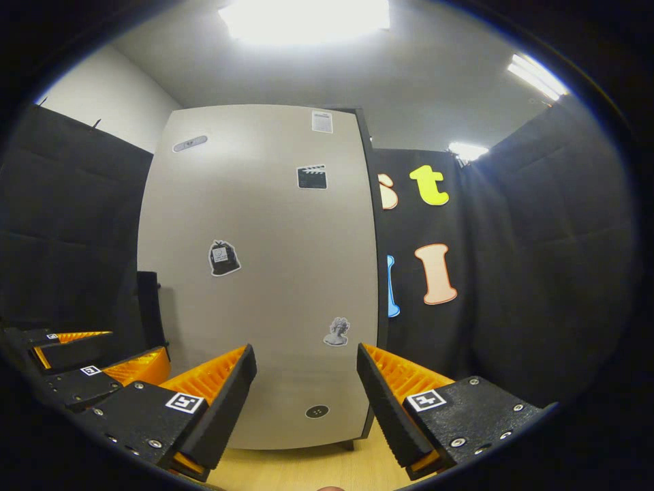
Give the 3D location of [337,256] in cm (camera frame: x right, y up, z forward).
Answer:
(1.5, -1.8, 30.2)

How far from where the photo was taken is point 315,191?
0.308 m

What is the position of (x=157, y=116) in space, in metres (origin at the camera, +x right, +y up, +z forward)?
(-1.473, 1.360, 1.141)

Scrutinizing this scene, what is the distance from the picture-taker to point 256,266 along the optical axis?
26.6 cm

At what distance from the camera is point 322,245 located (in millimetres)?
298

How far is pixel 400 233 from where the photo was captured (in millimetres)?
970

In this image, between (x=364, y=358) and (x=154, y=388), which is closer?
(x=154, y=388)

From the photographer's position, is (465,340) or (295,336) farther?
(465,340)

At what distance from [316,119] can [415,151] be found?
3.710 ft

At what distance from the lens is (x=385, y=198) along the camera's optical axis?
106.7 cm

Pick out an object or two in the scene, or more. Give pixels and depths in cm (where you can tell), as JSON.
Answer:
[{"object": "cabinet door", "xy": [270, 273], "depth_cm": 27.0}, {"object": "handle", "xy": [149, 307]}, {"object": "light wooden tabletop", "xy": [304, 470]}]

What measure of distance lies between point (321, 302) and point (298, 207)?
0.151 meters

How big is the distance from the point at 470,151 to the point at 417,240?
0.858 m

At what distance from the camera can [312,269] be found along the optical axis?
0.947ft

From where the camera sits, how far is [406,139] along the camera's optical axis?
51.00 inches

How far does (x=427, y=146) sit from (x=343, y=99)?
739 millimetres

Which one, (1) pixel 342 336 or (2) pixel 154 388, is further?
(1) pixel 342 336

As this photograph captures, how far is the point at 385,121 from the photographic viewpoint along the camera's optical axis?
1315mm
